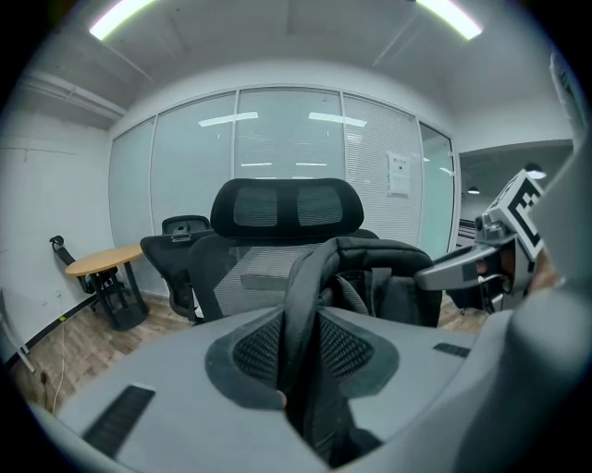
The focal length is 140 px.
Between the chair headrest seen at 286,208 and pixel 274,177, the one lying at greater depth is pixel 274,177.
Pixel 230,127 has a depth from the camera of 105.5 centimetres.
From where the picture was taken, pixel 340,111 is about 109.6 centimetres away.
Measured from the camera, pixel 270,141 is 112.3 centimetres away.
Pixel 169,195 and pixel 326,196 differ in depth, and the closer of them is pixel 326,196.
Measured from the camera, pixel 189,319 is 72.0 centimetres away.
